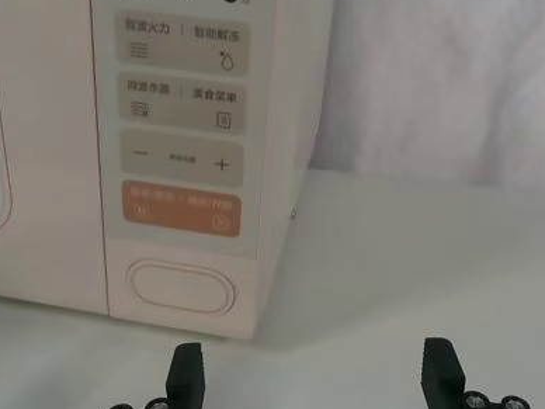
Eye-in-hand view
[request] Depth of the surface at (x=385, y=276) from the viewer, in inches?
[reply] 15.0 inches
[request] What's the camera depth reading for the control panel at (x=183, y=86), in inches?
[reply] 9.3 inches
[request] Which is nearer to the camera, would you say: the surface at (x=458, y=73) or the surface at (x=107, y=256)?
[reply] the surface at (x=107, y=256)
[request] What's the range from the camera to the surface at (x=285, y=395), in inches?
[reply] 11.2 inches
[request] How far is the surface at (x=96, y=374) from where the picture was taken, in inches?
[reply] 11.3 inches
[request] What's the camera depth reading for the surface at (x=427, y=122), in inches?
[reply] 22.4 inches
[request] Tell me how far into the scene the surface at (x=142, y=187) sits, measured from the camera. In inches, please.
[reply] 10.3 inches
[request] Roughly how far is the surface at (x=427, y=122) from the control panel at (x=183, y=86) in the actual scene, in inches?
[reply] 15.4 inches
